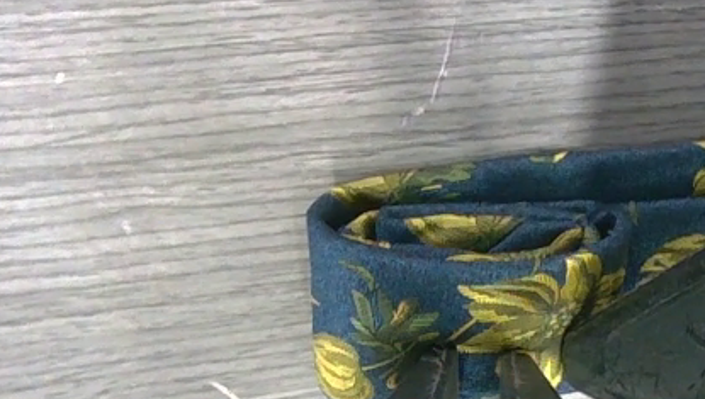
Q1. i need the depth for the surface at (352, 255)
A1. Approx. 13.3 centimeters.

Q2. Taking depth into account, what's the distance between the surface at (39, 313) and the surface at (22, 389)?
A2. Approx. 1.9 centimeters.

Q3. What's the 3D distance the surface at (632, 235) to the surface at (581, 138)?
A3. Approx. 2.4 centimeters.

Q4. What's the camera depth reading for the surface at (245, 95)?
A4. Approx. 15.3 centimeters.

Q5. Give me the depth of the surface at (632, 235).
A5. Approx. 14.7 centimeters.

Q6. Tell me the distance from the viewpoint to the surface at (22, 389).
A6. Approx. 17.1 centimeters.

Q7. Depth estimate for the surface at (39, 313), please.
A7. Approx. 16.6 centimeters.

